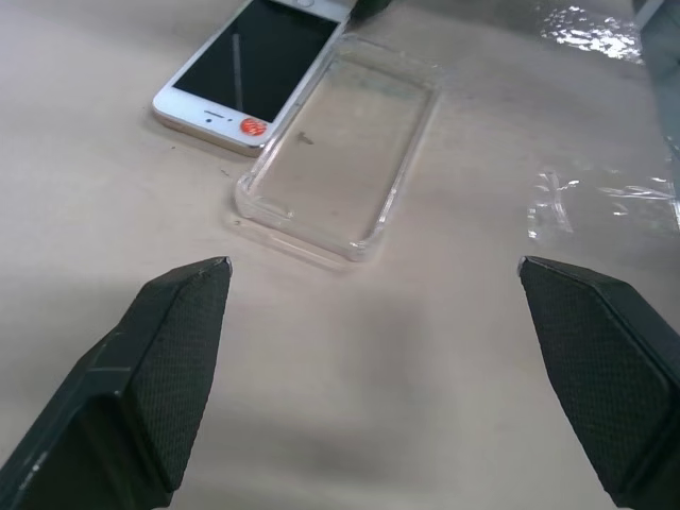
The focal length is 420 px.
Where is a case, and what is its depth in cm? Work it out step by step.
Position in the image: (324, 185)
Edges: (292, 122), (408, 170)
Apparent size = √((408 − 292)² + (170 − 122)²) = 126 px
Real size ≈ 5.4 cm
Depth = focal length × real size ÷ apparent size = 420 × 5.4 ÷ 126 = 18.0 cm
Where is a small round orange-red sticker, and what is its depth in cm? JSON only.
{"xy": [251, 126], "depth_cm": 17.4}
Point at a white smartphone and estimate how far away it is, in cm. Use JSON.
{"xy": [232, 96], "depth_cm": 18.1}
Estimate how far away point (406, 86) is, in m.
0.21
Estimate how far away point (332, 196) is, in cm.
16.5
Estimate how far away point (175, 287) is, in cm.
7.5
